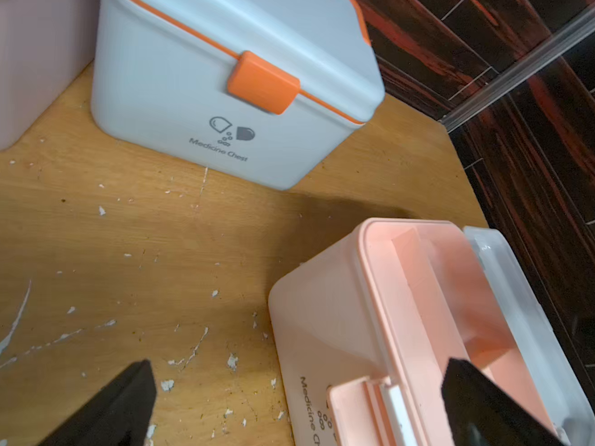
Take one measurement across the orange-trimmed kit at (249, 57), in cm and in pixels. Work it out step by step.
Physical size: about 21.3 cm
Edge pixels: (96, 47), (378, 67)
Apparent size = sqrt((378 - 96)^2 + (67 - 47)^2) = 283 px
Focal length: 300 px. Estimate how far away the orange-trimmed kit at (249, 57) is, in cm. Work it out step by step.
Distance = focal length * physical size / apparent size = 300 * 21.3 / 283 = 22.6 cm
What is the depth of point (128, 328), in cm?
21.4
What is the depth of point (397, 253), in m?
0.24
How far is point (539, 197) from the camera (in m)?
0.66
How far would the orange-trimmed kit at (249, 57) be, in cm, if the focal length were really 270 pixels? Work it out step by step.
Distance = focal length * physical size / apparent size = 270 * 21.3 / 283 = 20.3 cm
